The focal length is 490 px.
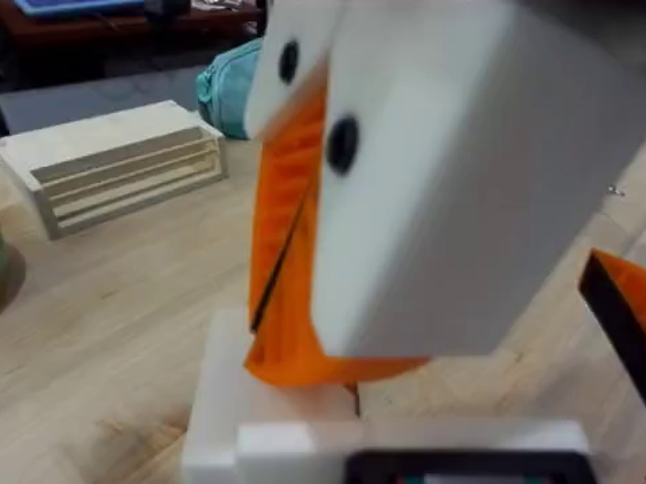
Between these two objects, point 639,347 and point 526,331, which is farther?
point 526,331

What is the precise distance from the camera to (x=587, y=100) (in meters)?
0.083

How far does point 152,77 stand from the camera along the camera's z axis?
145.3 centimetres

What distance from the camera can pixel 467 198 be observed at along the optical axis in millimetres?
91

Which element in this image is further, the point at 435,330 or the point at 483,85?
the point at 435,330

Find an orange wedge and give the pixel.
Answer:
(287, 256)

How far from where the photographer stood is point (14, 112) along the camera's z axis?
1.249 metres

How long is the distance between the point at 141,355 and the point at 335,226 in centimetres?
29.0

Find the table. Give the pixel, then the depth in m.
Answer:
(105, 335), 0.367 m

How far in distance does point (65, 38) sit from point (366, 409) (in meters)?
1.307

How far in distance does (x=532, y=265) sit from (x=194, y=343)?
30.3 cm

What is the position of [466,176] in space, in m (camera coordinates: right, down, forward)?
(0.026, -0.012, 0.088)

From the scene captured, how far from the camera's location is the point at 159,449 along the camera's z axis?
299mm

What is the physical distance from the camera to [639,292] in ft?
0.371

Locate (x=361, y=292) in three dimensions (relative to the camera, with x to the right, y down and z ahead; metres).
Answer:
(0.008, 0.011, 0.103)

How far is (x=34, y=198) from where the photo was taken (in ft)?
1.405

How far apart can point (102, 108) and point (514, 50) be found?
4.535ft

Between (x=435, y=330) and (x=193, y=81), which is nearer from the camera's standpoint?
(x=435, y=330)

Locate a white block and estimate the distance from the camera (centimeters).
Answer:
(469, 175), 8.8 centimeters

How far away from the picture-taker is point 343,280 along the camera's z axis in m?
0.106
